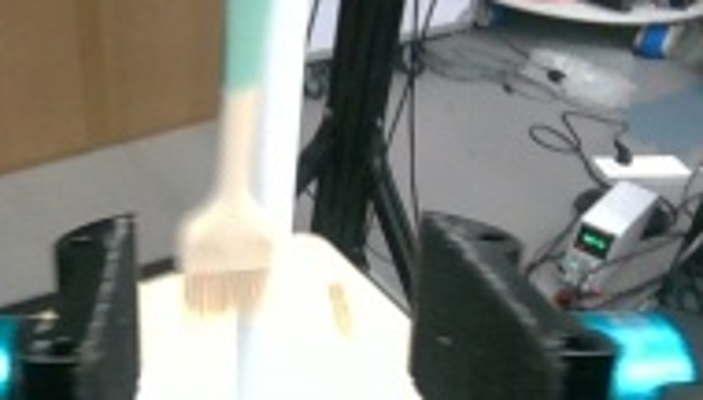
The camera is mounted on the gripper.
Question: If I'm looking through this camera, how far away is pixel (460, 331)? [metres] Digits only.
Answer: 0.10

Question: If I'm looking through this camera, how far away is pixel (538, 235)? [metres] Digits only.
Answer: 1.92

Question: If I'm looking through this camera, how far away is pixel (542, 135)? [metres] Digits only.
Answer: 2.32

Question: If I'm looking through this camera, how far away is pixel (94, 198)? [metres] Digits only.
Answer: 1.81

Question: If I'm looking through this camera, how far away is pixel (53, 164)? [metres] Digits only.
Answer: 1.90

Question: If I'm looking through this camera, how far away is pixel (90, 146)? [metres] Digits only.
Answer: 1.95

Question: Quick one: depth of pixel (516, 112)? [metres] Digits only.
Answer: 2.42

